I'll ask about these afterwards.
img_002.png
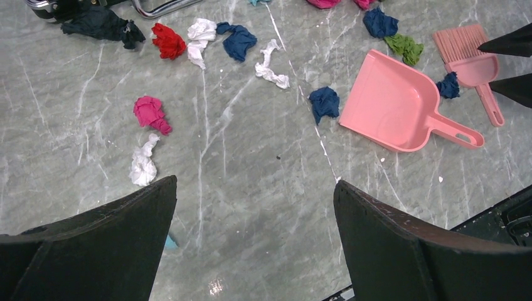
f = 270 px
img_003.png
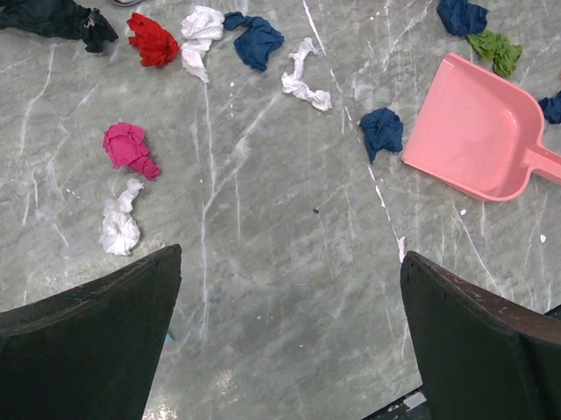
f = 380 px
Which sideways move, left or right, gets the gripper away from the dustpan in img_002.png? Left
